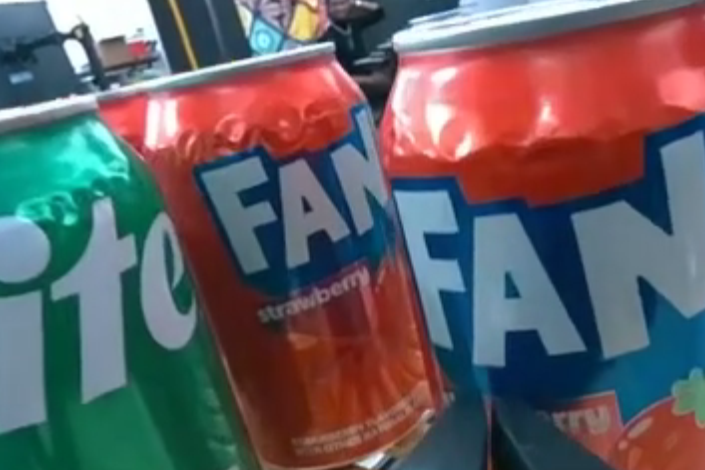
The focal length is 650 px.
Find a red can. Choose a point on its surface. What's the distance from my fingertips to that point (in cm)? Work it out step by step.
Where the fingertips would meet: at (489, 423), depth ≈ 11.0 cm
Red can: at (248, 131), depth ≈ 15.7 cm
Forward = object depth - fingertip depth = 15.7 - 11.0 = 4.7 cm
Right of the fingertips ≈ -5.4 cm
Down from the fingertips ≈ -6.2 cm
Straight-line distance = √(forward² + right² + down²) = √(4.7² + (-5.4)² + (-6.2)²) = 9.5 cm
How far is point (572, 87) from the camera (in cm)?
8.7
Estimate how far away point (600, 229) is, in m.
0.092
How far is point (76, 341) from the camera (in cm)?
11.4
